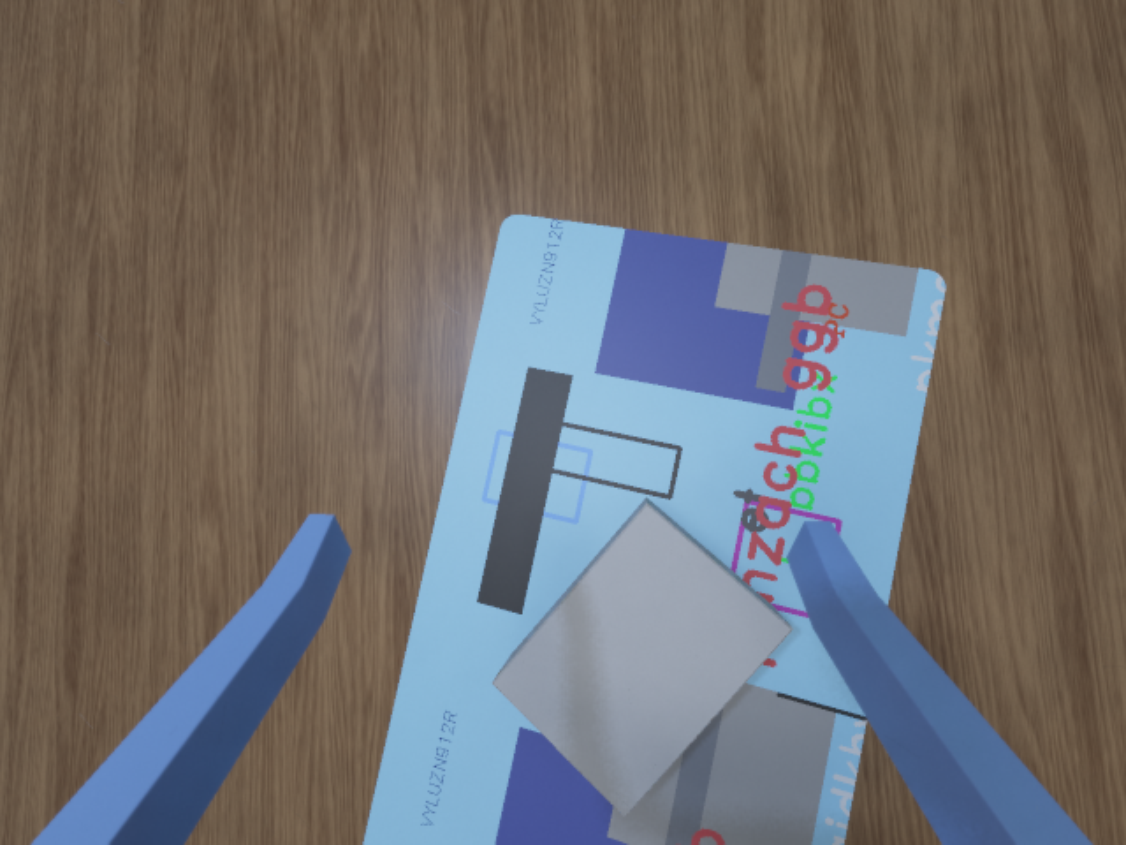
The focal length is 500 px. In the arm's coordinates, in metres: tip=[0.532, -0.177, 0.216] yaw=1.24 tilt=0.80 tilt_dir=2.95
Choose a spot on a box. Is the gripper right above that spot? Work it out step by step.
Box: pixel (639, 655)
Spot straight below the gripper: (610, 493)
Gap right in the image ≈ 0.014 m
Gap up in the image ≈ -0.059 m
Image right, in the arm's axes = (cos(yaw), sin(yaw)) = (cos(1.24), sin(1.24)) = (0.325, 0.946)
Image up, in the arm's axes = (-sin(yaw), cos(yaw)) = (-0.946, 0.325)
Move = gap right × image right + gap up × image up = 0.014 × (0.325, 0.946) + (-0.059) × (-0.946, 0.325) = (0.060, -0.006) m
Goal = tip + move = (0.532, -0.177) + (0.060, -0.006) = (0.592, -0.183) m
Length of the move = √(0.060² + (-0.006)²) = 0.060 m
Lined up (within 0.02 m)? 0.060 ≥ 0.02, so no
